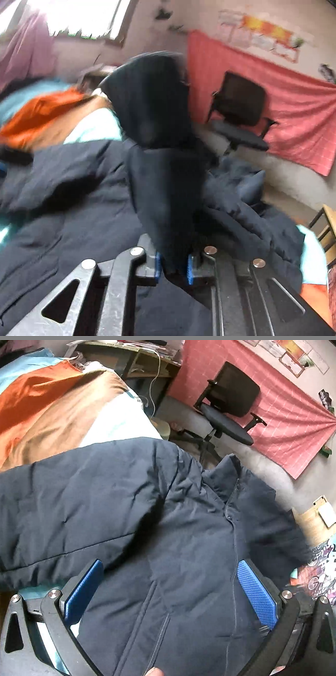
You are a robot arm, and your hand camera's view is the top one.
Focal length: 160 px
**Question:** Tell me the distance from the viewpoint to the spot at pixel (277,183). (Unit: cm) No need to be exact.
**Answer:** 148 cm

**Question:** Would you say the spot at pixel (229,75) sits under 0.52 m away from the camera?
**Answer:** No

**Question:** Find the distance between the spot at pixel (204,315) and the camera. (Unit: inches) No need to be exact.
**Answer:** 5 in

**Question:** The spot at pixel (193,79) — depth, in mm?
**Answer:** 1441 mm

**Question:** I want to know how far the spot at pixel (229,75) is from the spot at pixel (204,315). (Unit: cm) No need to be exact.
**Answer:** 154 cm

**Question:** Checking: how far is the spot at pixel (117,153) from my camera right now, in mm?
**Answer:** 355 mm

